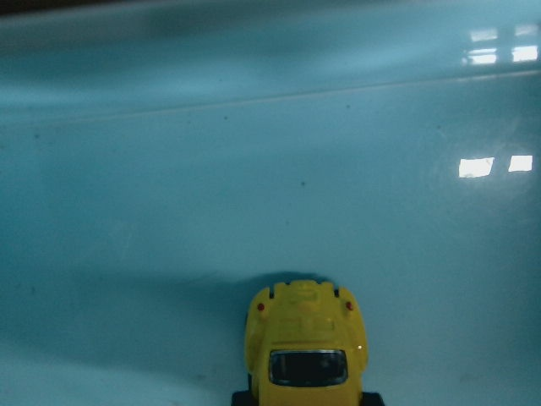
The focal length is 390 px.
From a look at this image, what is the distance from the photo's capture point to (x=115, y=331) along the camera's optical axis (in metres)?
0.171

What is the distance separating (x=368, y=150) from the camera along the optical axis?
0.150 metres

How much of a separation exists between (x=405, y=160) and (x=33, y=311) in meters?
0.170

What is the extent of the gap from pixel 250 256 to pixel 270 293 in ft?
0.056

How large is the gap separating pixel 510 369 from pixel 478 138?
4.07 inches

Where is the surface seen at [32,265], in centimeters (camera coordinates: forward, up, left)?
(16.5, -2.7, 10.1)

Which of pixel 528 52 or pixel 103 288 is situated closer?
pixel 528 52

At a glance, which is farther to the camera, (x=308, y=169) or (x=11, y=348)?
(x=11, y=348)

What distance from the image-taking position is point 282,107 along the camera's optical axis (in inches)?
5.81

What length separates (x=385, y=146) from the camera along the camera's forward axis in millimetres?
150

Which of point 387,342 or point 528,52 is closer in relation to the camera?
point 528,52

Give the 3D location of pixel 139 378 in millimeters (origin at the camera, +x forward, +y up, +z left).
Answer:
(177, -80, 60)

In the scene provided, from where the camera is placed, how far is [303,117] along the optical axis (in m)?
0.148

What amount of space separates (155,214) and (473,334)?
14.3cm

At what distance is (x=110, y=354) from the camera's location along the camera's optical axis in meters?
0.174

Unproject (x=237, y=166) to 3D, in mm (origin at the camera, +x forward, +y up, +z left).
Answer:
(153, 14, 13)

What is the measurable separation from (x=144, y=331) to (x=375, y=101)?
5.36 inches

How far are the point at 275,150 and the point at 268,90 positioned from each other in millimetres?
23

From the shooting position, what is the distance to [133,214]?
15.9 cm

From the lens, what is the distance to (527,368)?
17.0 cm

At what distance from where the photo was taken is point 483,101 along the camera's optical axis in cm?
14.5
